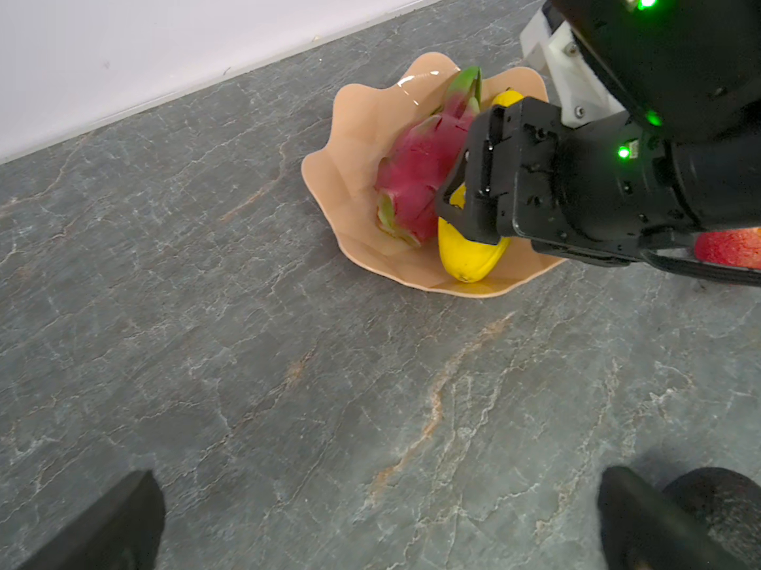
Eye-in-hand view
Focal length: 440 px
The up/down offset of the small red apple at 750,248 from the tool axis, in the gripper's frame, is 6.5 centimetres down.
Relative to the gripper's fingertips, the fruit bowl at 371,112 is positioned 1.0 centimetres to the right, 0.4 centimetres up and 38.4 centimetres forward.
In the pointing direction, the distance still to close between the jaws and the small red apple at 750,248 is 23.8 centimetres.
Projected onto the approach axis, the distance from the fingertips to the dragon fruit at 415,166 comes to 27.5 centimetres.
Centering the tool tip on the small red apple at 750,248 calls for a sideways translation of 29.9 centimetres to the right.
